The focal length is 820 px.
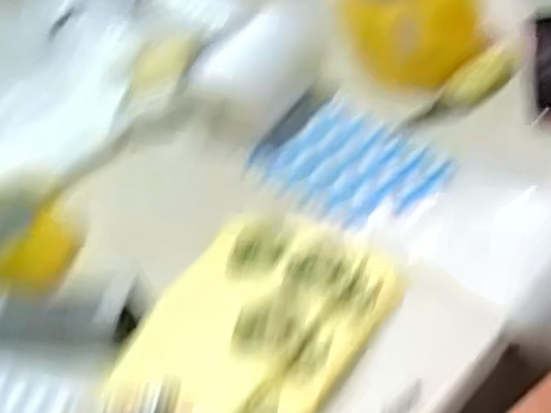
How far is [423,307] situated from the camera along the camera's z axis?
22.82 inches

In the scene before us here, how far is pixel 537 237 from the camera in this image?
613 mm

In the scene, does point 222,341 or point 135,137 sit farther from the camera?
point 135,137

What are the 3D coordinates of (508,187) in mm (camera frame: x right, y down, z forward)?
(190, -15, 653)

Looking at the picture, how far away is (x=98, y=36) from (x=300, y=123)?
0.912 feet

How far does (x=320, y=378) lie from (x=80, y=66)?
1.600 feet

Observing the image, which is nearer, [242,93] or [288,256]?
[288,256]

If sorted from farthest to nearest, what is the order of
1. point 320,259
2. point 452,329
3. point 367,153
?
point 367,153 → point 320,259 → point 452,329

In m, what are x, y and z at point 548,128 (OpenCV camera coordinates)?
(0.231, -0.066, 0.674)

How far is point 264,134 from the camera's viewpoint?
0.761 metres

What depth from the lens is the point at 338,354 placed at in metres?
0.569

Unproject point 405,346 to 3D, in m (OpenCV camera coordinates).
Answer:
(0.089, 0.095, 0.559)

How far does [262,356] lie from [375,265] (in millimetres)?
108

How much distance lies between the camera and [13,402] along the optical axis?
59.7 centimetres

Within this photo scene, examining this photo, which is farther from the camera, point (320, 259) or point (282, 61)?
point (282, 61)

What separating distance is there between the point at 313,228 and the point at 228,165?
12.2 centimetres

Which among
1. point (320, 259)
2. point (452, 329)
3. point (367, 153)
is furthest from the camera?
point (367, 153)

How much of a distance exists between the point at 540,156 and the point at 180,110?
0.328 metres

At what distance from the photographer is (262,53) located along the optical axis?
0.756 meters

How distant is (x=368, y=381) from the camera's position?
0.553 meters

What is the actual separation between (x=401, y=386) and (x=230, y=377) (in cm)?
11.4

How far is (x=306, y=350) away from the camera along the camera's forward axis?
57.3cm

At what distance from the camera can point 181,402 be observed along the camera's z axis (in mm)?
549
